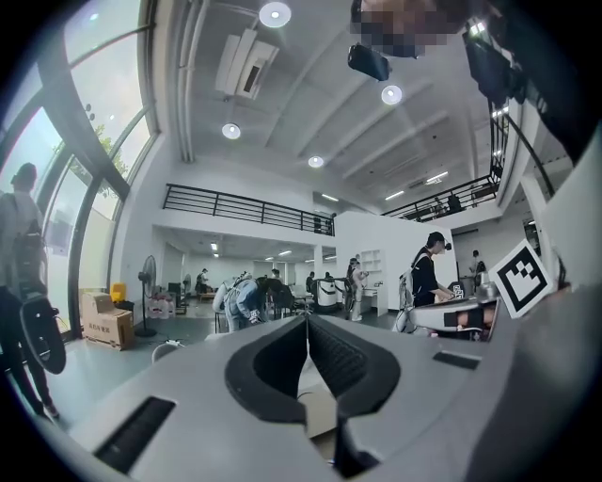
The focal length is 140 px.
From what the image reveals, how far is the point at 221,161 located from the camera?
159.62 inches

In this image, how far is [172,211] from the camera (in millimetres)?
2946

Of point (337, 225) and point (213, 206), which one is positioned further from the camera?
point (337, 225)

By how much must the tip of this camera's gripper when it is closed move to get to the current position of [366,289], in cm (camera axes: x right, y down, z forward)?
(184.8, 129.7, 367.2)

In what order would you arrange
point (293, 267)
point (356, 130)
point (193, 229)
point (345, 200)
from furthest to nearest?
point (293, 267) > point (345, 200) > point (356, 130) > point (193, 229)

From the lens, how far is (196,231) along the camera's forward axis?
3274 mm

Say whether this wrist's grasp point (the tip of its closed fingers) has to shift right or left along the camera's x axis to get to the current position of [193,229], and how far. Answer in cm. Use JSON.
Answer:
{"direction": "left", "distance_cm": 286.0}

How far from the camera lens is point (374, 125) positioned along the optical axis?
12.256ft

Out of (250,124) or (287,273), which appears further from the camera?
(287,273)

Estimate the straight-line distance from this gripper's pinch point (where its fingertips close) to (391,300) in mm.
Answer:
4282

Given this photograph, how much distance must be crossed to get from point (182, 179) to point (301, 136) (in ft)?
13.74

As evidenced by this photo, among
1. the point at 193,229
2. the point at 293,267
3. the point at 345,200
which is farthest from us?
the point at 293,267

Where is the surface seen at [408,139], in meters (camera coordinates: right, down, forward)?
(4.060, -3.929, 3.924)

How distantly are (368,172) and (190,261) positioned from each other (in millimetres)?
9267

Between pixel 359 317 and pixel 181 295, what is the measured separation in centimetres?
604.8

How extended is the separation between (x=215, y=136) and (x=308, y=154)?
357.1cm

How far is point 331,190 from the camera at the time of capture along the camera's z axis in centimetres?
611.9

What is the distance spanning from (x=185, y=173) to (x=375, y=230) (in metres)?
6.12

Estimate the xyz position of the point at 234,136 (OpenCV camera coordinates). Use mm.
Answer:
(-1854, -2920, 3157)

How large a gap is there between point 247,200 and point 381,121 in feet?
17.20

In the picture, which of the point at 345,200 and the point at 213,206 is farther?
the point at 345,200

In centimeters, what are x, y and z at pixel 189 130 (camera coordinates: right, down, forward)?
(-294.3, -294.7, 252.8)

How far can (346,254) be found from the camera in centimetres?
484.1

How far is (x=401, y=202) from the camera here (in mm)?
7042

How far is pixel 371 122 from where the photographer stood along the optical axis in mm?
3549

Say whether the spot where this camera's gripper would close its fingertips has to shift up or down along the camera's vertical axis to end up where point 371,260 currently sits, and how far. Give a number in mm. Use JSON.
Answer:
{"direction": "down", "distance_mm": 468}

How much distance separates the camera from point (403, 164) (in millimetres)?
5045
